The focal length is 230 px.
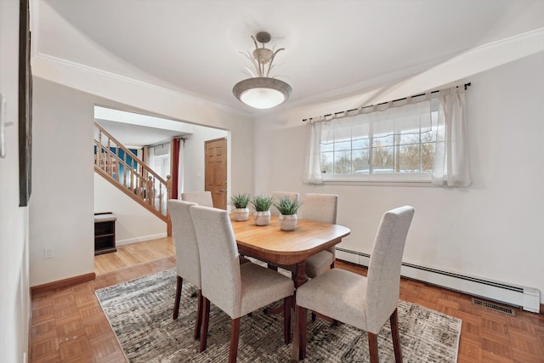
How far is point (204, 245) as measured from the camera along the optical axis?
4.94 ft

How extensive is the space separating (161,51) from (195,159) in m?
3.70

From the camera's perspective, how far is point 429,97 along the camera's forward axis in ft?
8.13

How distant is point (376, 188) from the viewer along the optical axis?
9.50 feet

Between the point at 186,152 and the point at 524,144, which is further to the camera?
the point at 186,152

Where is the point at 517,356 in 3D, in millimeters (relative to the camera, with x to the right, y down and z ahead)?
(1596, 1140, 1527)

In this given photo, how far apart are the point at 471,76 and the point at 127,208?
5.06 metres

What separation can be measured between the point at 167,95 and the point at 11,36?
8.60 ft

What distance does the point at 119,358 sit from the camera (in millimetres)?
1512

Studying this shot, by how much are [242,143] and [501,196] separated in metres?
3.51

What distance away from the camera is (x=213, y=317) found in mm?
1957

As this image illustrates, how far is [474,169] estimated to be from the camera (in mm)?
2277

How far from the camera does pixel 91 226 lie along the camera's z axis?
2.64 m

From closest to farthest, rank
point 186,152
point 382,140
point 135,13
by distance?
point 135,13 < point 382,140 < point 186,152

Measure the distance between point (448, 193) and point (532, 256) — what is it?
79cm

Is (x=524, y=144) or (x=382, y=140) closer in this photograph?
(x=524, y=144)

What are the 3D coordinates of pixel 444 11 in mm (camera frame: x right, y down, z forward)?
(1300, -1277, 1763)

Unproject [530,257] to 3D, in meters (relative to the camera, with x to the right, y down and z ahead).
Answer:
(2.26, 0.66, 2.05)

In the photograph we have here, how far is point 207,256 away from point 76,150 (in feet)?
7.01

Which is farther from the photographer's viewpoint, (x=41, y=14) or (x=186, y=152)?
(x=186, y=152)

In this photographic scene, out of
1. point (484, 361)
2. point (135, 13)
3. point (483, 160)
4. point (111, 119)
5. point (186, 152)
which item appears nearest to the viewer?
point (484, 361)

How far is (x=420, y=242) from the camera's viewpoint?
261 centimetres

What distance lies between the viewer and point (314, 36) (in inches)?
80.7
